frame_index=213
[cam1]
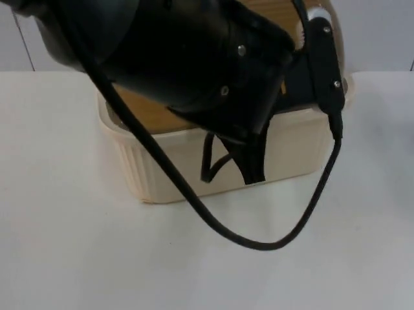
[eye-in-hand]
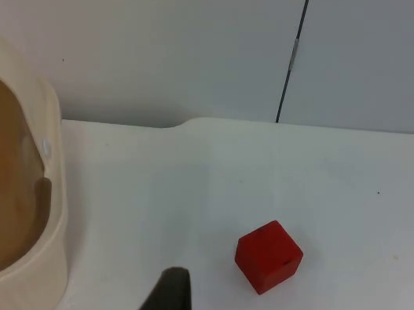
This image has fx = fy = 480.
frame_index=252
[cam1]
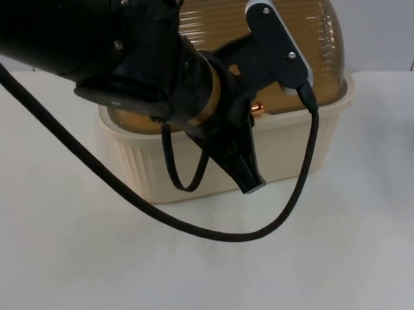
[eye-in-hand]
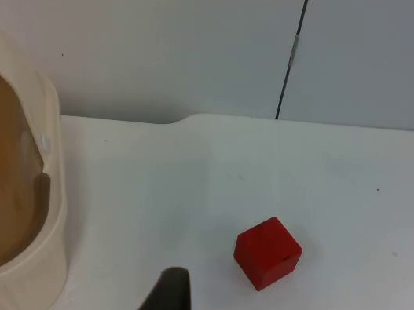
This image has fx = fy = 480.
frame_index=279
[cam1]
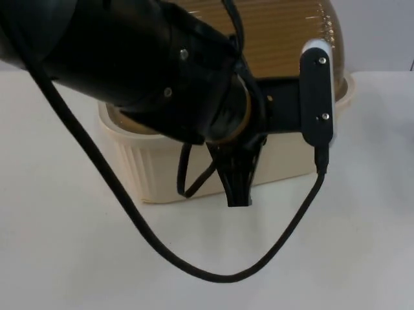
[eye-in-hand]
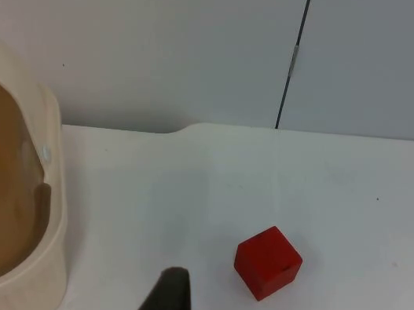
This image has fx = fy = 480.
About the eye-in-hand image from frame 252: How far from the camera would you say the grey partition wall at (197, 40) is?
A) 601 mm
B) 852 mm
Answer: A
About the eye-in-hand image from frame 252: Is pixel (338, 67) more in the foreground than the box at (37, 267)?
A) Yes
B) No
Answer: B
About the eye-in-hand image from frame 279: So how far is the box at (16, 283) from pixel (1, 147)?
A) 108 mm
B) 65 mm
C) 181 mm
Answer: A
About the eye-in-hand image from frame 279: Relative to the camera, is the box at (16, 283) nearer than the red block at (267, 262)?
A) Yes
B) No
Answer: A
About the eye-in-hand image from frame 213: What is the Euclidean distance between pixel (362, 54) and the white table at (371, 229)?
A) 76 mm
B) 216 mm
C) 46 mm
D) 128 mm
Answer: B
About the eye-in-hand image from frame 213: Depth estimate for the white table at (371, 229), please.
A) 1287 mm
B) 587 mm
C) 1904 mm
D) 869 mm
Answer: B
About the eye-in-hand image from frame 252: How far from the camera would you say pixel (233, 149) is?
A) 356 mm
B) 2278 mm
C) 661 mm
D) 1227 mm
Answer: C
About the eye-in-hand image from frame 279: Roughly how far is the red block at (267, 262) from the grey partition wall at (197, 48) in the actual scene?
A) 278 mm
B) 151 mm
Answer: A
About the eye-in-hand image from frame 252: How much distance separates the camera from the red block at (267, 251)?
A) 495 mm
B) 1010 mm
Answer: A
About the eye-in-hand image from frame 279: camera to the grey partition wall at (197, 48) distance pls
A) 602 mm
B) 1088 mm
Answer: A
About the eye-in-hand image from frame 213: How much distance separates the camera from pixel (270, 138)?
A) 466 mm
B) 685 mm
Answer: B
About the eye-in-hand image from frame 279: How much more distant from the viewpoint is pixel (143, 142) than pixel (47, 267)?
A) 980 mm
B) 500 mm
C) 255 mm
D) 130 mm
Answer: C
